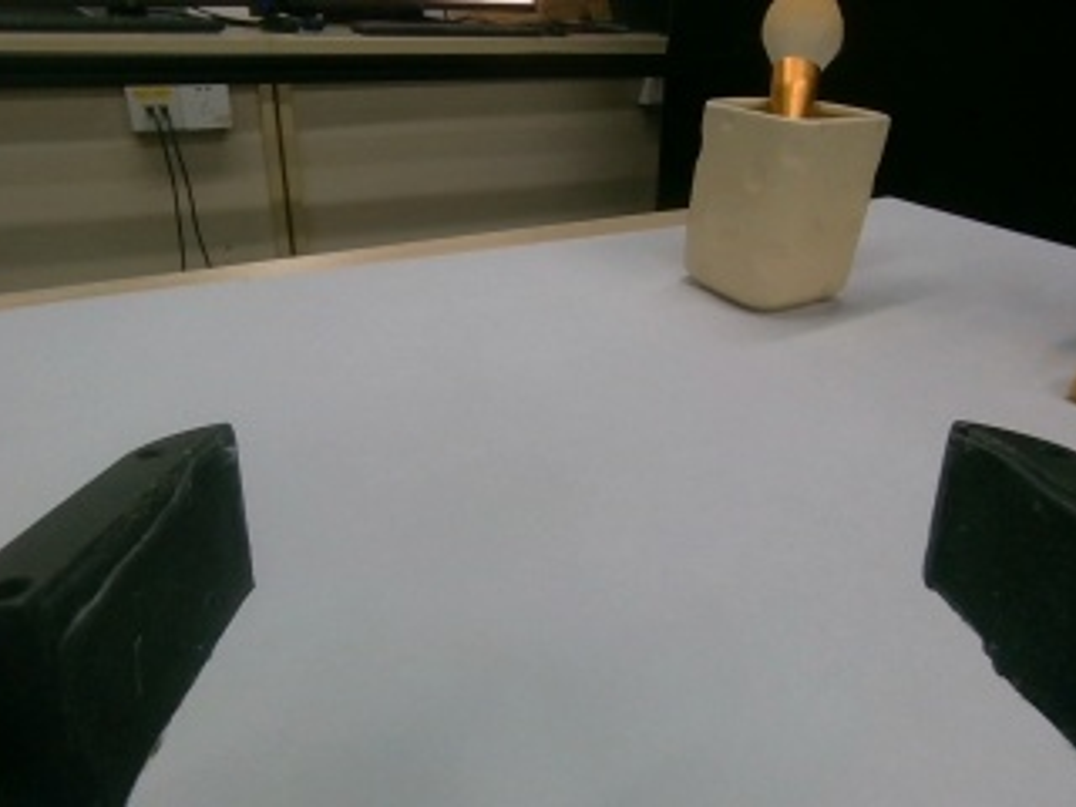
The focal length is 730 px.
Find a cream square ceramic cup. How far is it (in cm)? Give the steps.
Pixel: (785, 169)
Opposite edges: (766, 306), (796, 120)
Span in pixels = √((796 - 766)² + (306 - 120)²) = 188 px
Physical span ≈ 10.1 cm
Distance = focal length · physical span / span in pixels = 730 · 10.1 / 188 = 39.2 cm
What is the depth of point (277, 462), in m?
0.283
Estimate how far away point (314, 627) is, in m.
0.211
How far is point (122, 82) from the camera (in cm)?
118.1
